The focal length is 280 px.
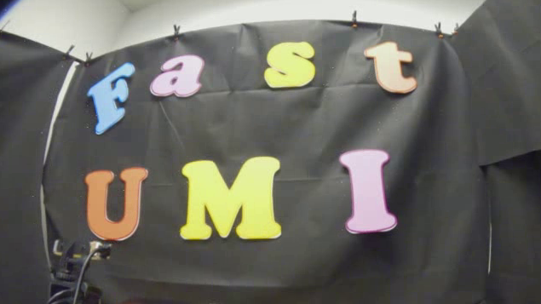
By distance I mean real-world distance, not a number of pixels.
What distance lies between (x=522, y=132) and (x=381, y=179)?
0.500 meters

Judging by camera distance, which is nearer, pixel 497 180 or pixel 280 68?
pixel 497 180

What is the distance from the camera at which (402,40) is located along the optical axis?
1.014 m

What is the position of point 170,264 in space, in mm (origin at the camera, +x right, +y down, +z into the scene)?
(-357, 403, 817)

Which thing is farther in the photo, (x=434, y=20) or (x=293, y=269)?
(x=434, y=20)

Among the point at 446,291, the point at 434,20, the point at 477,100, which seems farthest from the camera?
the point at 434,20

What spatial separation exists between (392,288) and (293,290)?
32.0 cm

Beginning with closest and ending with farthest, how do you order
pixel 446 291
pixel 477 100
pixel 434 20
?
pixel 446 291
pixel 477 100
pixel 434 20

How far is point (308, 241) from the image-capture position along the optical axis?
793 mm

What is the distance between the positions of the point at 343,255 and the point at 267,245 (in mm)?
241

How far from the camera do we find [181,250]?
0.835 metres

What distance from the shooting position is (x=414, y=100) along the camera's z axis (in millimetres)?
891

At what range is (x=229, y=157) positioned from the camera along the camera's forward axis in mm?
933

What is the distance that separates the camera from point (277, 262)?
0.783 m

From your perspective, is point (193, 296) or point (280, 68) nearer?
point (193, 296)

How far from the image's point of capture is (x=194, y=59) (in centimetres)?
110.0

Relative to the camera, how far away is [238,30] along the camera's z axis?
3.701 feet

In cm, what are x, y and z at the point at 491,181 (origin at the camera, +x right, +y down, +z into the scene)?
(73.5, 7.3, 70.5)

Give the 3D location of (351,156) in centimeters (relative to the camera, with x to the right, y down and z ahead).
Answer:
(26.2, 1.1, 87.0)

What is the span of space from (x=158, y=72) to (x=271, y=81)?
51.6 cm

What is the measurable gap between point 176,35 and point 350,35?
0.790m

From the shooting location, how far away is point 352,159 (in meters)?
0.865

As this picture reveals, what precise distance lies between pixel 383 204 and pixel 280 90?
0.583 m
